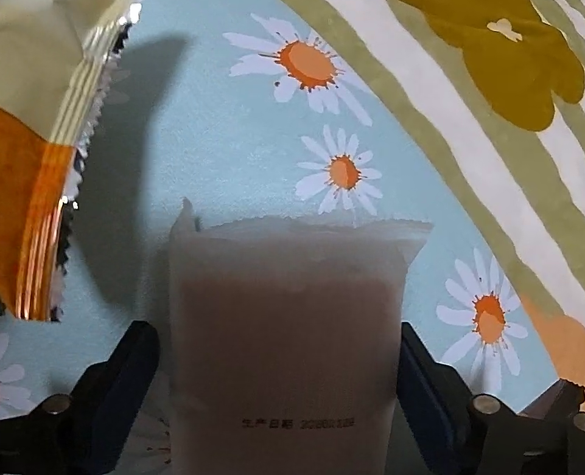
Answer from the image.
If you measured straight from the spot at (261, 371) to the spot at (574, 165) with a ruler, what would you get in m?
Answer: 0.443 m
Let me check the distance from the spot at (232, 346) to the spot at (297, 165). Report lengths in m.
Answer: 0.059 m
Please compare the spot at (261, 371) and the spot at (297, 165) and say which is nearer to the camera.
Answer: The spot at (261, 371)
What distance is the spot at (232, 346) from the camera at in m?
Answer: 0.087 m
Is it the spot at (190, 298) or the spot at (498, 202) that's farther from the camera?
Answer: The spot at (498, 202)
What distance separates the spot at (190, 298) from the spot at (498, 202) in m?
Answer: 0.323 m
